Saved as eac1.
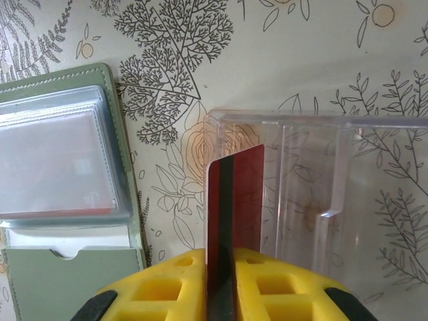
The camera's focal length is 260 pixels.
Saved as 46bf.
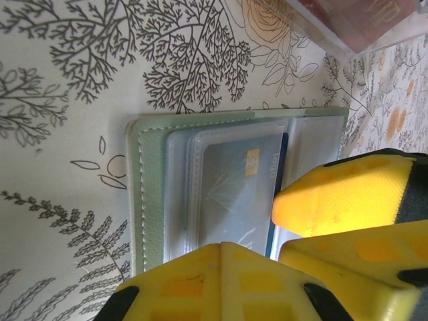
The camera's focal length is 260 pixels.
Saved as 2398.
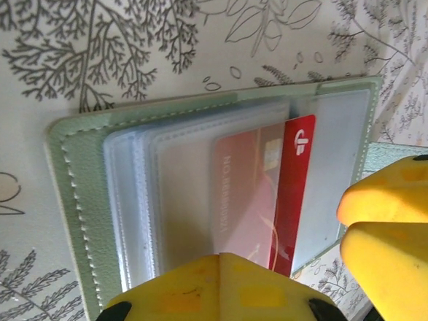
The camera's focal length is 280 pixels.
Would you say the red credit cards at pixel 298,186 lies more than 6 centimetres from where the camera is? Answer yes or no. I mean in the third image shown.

yes

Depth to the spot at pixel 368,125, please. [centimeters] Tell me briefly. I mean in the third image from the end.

Roughly 11.2 centimetres from the viewpoint.

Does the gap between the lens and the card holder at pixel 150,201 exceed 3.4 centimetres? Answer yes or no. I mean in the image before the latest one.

yes

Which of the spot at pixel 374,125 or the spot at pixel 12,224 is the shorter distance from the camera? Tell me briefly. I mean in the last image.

The spot at pixel 12,224 is nearer.

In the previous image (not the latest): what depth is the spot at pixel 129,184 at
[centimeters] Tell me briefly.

Its depth is about 8.2 centimetres.

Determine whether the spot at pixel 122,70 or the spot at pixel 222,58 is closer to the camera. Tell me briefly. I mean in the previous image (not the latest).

I'd say the spot at pixel 122,70.

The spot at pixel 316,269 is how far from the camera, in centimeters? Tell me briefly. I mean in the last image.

Close to 19.4 centimetres.

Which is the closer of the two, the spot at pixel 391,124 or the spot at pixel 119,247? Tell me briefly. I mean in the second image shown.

The spot at pixel 119,247 is in front.

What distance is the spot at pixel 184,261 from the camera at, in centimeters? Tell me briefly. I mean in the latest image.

Close to 8.8 centimetres.

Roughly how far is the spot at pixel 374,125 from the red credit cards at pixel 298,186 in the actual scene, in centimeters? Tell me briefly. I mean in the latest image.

It comes to 9.7 centimetres.

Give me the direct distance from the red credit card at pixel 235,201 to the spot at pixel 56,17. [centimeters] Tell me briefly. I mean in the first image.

I get 13.8 centimetres.

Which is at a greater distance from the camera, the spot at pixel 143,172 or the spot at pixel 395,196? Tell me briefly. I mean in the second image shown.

the spot at pixel 395,196

